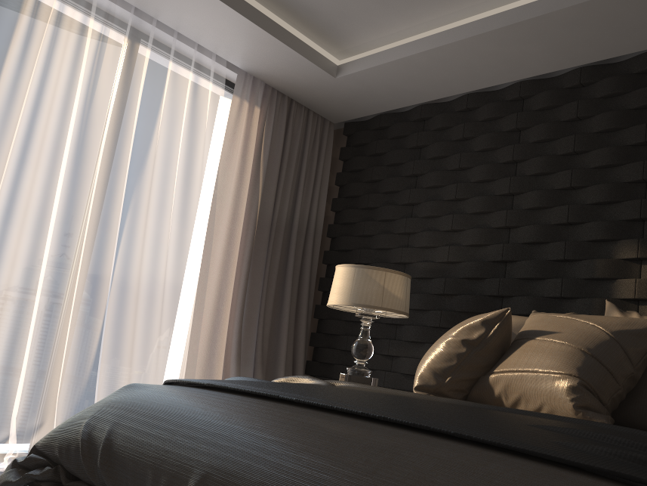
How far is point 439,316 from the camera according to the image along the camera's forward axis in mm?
3919

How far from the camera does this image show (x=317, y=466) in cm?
131

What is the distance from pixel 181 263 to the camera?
419cm

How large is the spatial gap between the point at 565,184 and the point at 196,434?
253cm

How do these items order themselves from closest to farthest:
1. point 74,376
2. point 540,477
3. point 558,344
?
1. point 540,477
2. point 558,344
3. point 74,376

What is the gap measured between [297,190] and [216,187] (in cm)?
73

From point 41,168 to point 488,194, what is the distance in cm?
241

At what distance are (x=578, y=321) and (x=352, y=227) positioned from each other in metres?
2.63

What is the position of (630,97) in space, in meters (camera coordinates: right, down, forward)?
(1.59, -0.76, 3.28)

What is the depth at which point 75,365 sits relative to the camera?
3.72m

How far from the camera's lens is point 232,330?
14.2 ft

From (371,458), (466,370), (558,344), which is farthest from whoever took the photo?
(466,370)

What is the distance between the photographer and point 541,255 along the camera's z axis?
3499mm

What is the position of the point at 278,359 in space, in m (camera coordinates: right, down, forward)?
(-0.30, 0.78, 4.56)

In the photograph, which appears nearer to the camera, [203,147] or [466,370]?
[466,370]

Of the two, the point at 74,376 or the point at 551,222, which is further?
the point at 74,376

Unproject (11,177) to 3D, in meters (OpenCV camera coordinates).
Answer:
(-1.51, -0.32, 3.49)

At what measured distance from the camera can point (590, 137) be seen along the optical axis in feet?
11.2

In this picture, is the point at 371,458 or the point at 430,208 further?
the point at 430,208

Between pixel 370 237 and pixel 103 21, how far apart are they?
6.79 ft

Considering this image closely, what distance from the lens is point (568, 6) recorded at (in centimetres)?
303

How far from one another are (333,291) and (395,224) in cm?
97

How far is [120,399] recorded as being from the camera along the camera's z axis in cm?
209
